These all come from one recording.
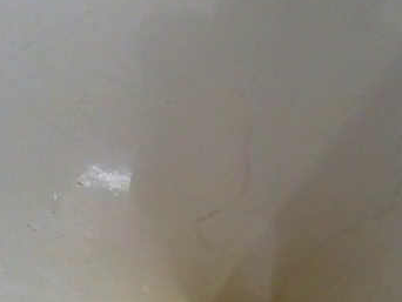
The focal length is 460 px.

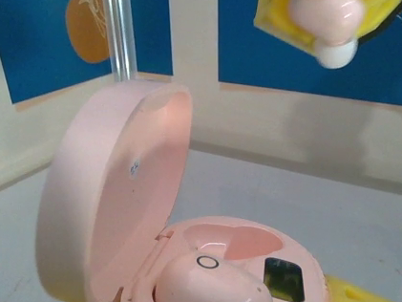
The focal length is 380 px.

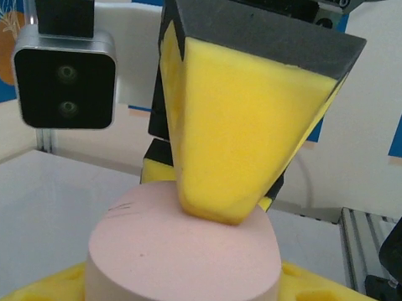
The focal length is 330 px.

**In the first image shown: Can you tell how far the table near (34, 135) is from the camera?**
7.4 centimeters

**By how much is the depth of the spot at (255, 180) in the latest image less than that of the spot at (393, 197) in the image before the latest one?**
51.6 centimeters

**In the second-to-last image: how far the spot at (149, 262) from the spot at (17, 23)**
68.6 centimeters

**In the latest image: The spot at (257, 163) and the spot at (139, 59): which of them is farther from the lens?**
The spot at (139, 59)

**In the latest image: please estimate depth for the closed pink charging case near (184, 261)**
5.6 centimeters

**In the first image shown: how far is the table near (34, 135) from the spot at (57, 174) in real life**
0.7 centimeters

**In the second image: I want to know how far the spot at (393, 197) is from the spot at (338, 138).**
15.4 centimeters

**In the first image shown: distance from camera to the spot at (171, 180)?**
7.4 centimeters

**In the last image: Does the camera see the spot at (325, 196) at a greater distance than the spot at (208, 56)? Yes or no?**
Yes

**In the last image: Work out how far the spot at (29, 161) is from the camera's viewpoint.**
72.8 centimeters

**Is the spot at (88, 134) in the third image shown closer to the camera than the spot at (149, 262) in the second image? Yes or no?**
No

